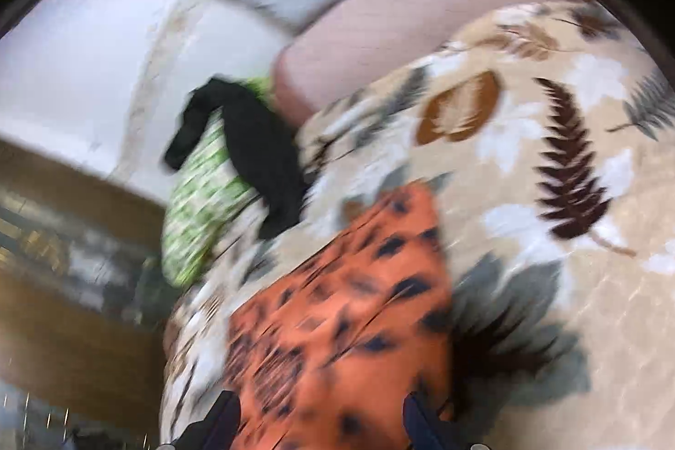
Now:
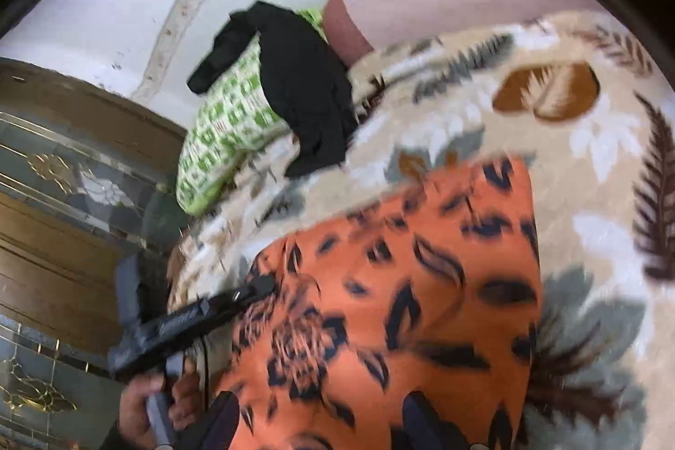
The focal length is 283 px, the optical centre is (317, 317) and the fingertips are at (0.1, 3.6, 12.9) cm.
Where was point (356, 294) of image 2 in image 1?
[310, 325]
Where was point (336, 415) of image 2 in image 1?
[307, 420]
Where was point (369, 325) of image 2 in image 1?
[322, 345]
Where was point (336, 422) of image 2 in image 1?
[308, 425]
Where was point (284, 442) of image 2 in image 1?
out of view
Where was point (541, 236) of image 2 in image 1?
[456, 240]
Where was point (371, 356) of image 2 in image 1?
[325, 368]
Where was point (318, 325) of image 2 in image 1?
[287, 357]
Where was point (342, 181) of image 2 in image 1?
[302, 236]
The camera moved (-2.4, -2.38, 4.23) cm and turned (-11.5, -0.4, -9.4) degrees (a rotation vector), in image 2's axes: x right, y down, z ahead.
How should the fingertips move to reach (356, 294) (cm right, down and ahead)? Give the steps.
Same point in image 1: (310, 325)
Lens distortion: small
With the camera's turn undone = (310, 325) rotated by (11.5, 0.4, 9.4) degrees = (315, 267)
Disparity in x = 315 - 356 = -41 px
Pixels from centre = 315 - 317 = -2 px
Depth = (focal length · move right - pixels from centre · move ahead) / disparity = (283 · (-2.4) - (-2) · 4.23) / (-41) = (-679.2 - (-8.46)) / (-41) = -670.74 / (-41) = 16.4 cm
Right of the camera = (x - centre x) · depth / focal length = (356 - 317) · 16.4 / 283 = 2.3 cm
Down from the camera = (y - centre y) · depth / focal length = (294 - 317) · 16.4 / 283 = -1.3 cm
Offset = (right, down, depth) - fingertips = (2.3, -1.3, 16.4) - (0.1, 3.6, 12.9) = (2.2, -4.9, 3.5) cm
Between the fingers? no
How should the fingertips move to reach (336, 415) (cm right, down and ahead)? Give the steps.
Same point in image 1: (307, 420)
Lens distortion: small
With the camera's turn undone = (307, 420) rotated by (11.5, 0.4, 9.4) degrees = (298, 357)
Disparity in y = 357 - 415 = -58 px
Pixels from centre = 357 - 317 = 40 px
Depth = (focal length · move down - pixels from centre · move ahead) / disparity = (283 · (-2.38) - 40 · 4.23) / (-58) = (-673.54 - 169.2) / (-58) = -842.74 / (-58) = 14.5 cm
Right of the camera ≈ 1.0 cm
Down from the camera ≈ 5.2 cm
Offset = (right, down, depth) - fingertips = (1.0, 5.2, 14.5) - (0.1, 3.6, 12.9) = (0.9, 1.6, 1.6) cm
Between the fingers? no
